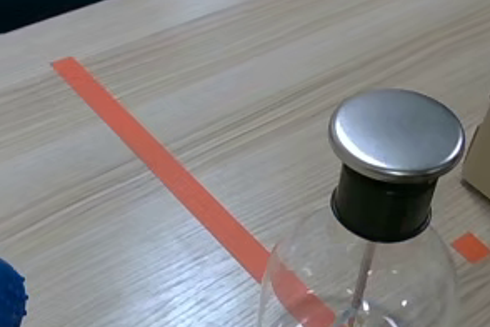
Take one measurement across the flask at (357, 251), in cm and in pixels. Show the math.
True span ≈ 7.6 cm
Edges: (282, 240), (452, 265)
Apparent span = √((452 − 282)² + (265 − 240)²) = 172 px
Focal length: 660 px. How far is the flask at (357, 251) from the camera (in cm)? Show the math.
Distance = focal length × true span ÷ apparent span = 660 × 7.6 ÷ 172 = 29.2 cm
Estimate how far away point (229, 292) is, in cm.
37.9
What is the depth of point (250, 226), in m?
0.41
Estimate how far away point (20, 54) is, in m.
0.53
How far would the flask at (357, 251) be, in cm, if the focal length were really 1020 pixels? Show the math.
Distance = focal length × true span ÷ apparent span = 1020 × 7.6 ÷ 172 = 45.1 cm
